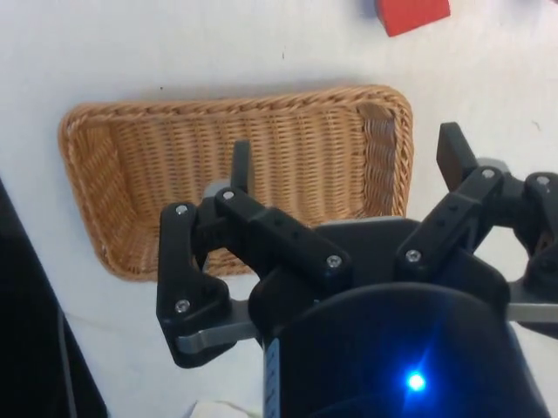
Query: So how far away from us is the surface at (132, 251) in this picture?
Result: 54.3 cm.
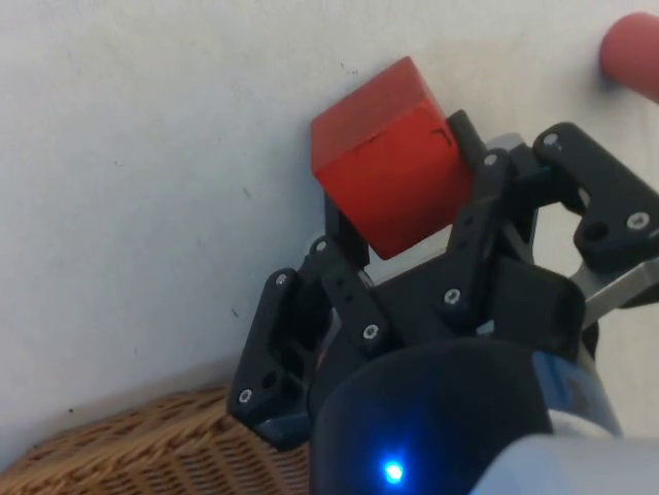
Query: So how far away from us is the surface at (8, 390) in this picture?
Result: 34.2 cm.
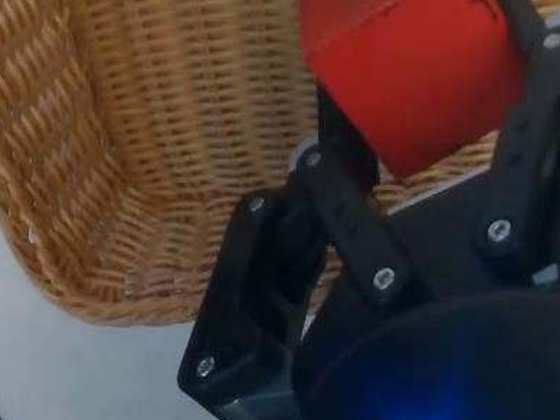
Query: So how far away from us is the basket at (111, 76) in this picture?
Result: 37.5 cm.
